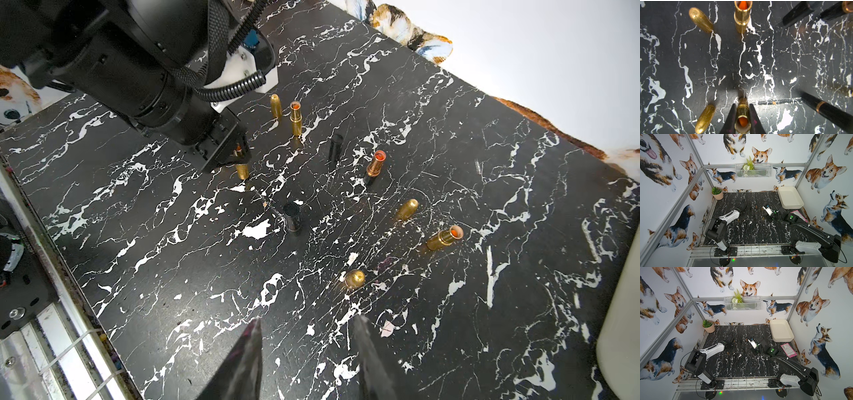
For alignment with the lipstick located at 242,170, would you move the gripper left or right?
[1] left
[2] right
1
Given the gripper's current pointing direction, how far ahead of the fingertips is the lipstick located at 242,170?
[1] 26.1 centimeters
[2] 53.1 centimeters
1
